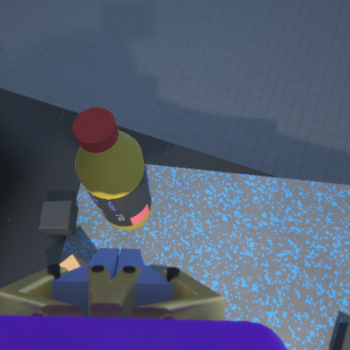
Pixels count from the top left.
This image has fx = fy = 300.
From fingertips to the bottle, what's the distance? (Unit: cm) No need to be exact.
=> It measures 11 centimeters.
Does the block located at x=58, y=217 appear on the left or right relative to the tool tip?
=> My answer: left.
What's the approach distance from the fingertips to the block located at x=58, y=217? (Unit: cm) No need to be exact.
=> About 20 centimeters.
